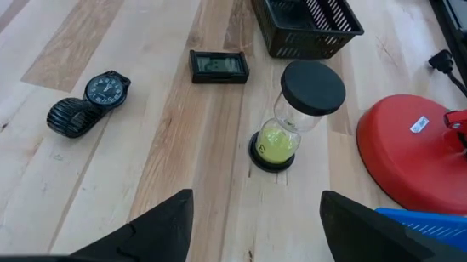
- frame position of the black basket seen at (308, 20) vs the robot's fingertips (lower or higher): Higher.
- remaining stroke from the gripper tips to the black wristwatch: 15.5 cm.
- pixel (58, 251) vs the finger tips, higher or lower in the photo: Lower.
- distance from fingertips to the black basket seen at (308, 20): 37.4 cm.
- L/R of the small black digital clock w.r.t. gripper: Left.
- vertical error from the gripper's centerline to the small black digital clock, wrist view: Up 3.9 cm.
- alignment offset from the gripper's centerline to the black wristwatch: Left 13.7 cm; up 1.3 cm.
